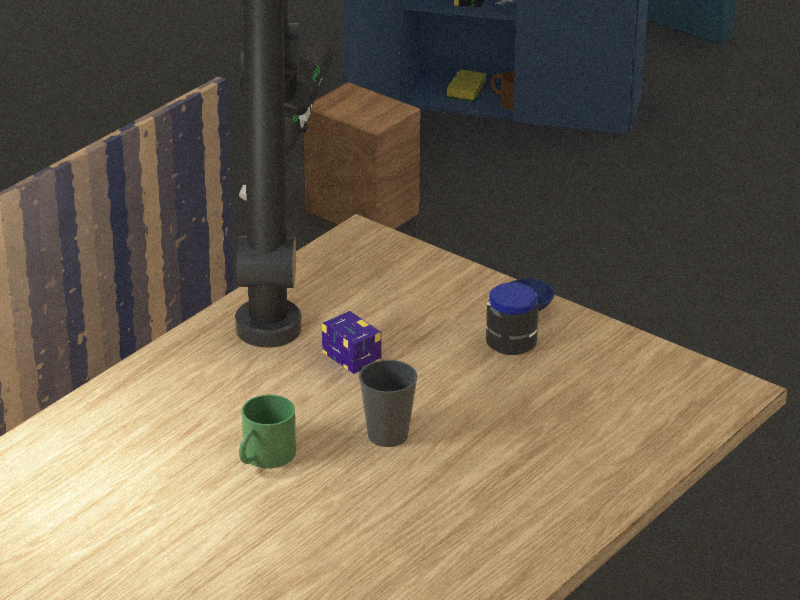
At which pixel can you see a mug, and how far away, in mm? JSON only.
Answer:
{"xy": [268, 431], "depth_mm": 3516}

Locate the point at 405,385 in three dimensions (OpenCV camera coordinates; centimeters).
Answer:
(0.9, 13.2, 360.9)

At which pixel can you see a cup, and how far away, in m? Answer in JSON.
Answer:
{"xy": [388, 400], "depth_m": 3.540}

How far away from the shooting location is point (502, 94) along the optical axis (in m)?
5.867

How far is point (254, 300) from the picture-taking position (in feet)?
12.518

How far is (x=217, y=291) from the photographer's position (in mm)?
4489

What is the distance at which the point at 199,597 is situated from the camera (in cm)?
329.5

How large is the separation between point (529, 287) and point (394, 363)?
0.329m

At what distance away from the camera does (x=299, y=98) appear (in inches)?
152.63

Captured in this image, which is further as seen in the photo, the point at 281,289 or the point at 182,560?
the point at 281,289

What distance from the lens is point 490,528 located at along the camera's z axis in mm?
3431

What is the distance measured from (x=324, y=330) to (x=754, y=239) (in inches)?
72.37

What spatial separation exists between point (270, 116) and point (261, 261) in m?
0.245

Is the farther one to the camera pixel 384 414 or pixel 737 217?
pixel 737 217

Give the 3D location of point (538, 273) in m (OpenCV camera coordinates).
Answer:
(0.311, -0.059, 5.231)

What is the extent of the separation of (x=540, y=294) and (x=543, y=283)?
0.064 ft

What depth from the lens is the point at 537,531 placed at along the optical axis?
3426mm

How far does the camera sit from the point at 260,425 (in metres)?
3.512

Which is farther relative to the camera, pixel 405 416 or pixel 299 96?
pixel 299 96
